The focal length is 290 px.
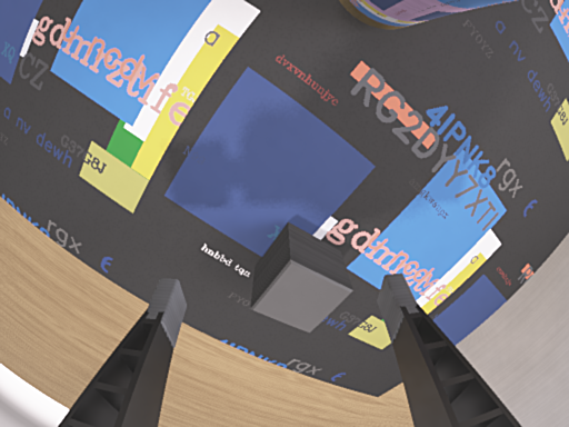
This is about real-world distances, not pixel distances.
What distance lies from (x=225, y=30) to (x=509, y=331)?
0.56m

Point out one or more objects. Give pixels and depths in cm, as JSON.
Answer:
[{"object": "block", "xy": [299, 279], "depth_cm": 16.0}]

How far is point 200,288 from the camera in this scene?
0.22m

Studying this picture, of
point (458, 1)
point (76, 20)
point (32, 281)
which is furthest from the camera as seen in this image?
point (32, 281)

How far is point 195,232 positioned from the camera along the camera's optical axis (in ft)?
0.65

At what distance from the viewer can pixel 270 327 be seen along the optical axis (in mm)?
242

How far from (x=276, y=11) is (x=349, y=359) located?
12.03 inches

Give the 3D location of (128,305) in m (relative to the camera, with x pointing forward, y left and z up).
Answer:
(1.454, 0.901, -0.529)

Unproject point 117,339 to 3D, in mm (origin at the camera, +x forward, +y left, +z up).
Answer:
(1614, 1132, -854)

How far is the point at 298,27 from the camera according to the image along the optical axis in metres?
0.14

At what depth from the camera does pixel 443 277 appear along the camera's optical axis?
0.22 m

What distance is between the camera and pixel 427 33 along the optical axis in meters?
0.14

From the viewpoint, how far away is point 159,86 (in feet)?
0.50

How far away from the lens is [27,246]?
50.01 inches

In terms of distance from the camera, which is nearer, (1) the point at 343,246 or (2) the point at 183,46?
(2) the point at 183,46

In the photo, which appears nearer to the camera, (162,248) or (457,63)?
(457,63)

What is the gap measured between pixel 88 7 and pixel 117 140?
9.5 cm

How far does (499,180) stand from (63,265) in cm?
187.4
